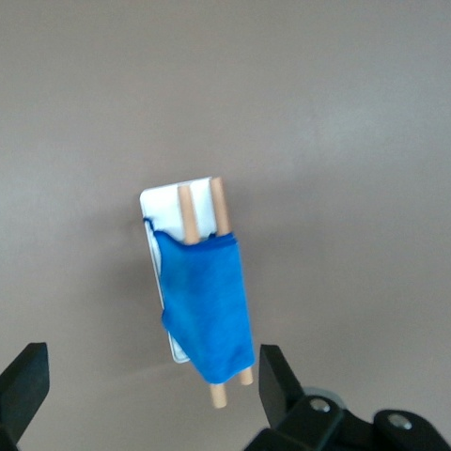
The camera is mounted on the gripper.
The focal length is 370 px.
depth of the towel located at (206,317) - 37.5 cm
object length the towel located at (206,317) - 14.7 cm
